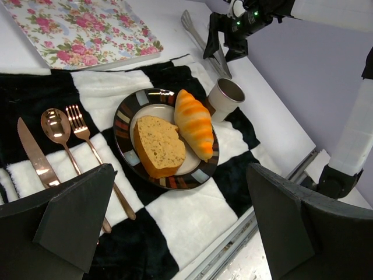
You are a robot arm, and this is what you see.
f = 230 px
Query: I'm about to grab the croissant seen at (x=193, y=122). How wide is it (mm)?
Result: 72 mm.
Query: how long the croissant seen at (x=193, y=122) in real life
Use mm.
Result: 121 mm.
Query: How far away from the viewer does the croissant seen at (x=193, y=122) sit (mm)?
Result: 442 mm.
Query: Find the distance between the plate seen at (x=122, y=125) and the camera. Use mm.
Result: 404 mm.
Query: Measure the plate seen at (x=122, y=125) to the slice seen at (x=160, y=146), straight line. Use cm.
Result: 7.6 cm.
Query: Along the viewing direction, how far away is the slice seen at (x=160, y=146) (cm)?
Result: 40.5 cm.
